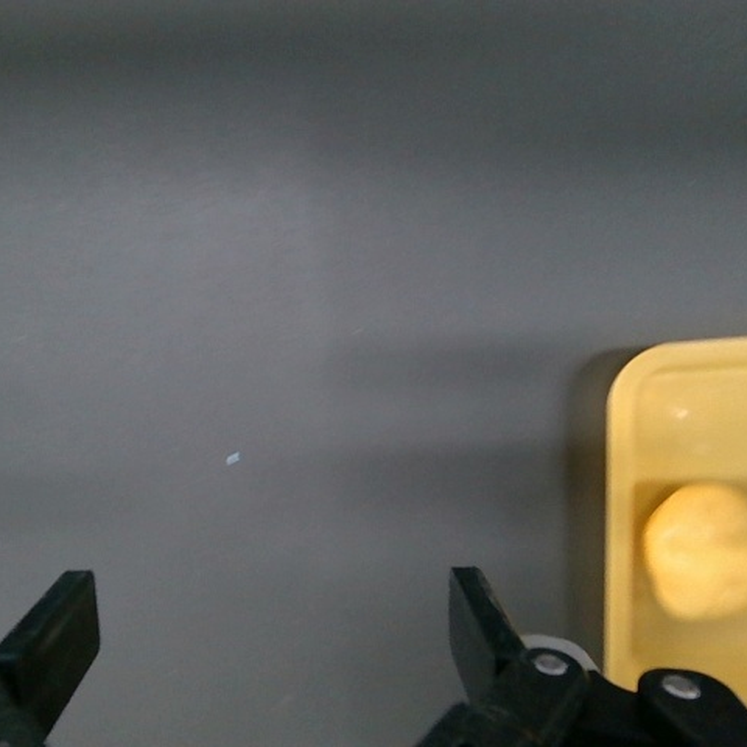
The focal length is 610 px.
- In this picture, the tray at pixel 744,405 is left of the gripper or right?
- right
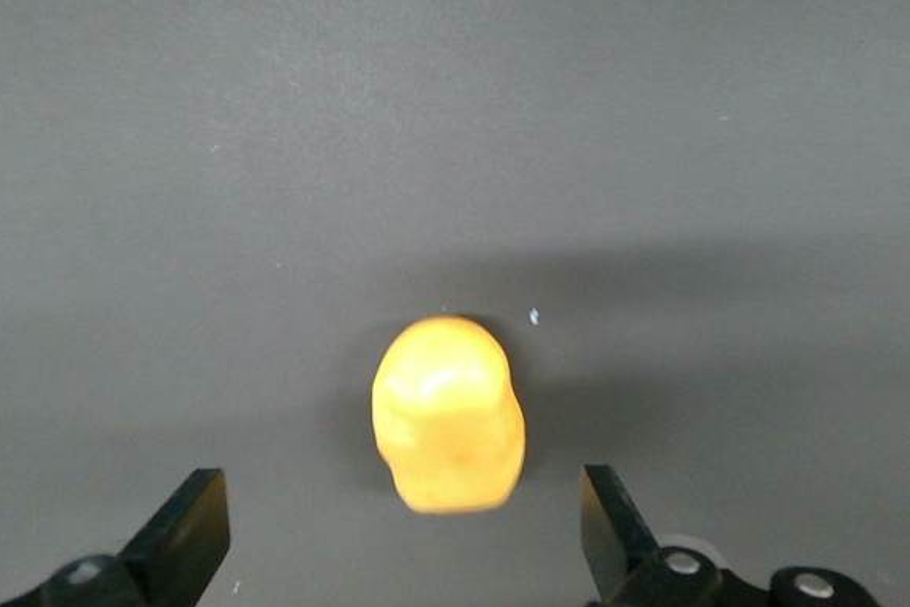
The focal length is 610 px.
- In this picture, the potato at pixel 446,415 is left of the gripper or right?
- right
